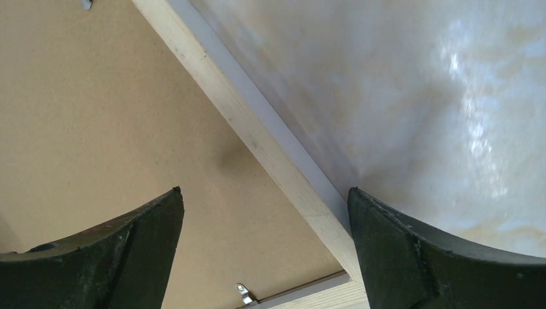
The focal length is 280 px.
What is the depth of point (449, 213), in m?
0.137
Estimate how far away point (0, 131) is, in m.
0.244
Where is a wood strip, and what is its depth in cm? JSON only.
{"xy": [232, 98], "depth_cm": 14.1}
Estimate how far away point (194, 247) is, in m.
0.204
